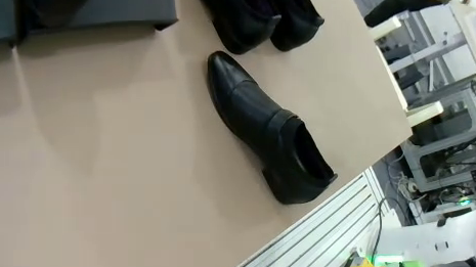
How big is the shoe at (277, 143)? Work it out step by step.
Physical span ≈ 27.3 cm
Opposite edges: (214, 52), (315, 197)
Span in the image = √((315 - 214)² + (197 - 52)²) = 177 px
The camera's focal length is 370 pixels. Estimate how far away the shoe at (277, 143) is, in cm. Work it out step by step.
Distance = focal length × physical span / span in the image = 370 × 27.3 / 177 = 57.1 cm
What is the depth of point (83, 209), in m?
0.382
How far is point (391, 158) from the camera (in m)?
2.729
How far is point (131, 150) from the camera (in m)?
0.443
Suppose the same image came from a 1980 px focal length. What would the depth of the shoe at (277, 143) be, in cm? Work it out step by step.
Distance = focal length × physical span / span in the image = 1980 × 27.3 / 177 = 305.4 cm
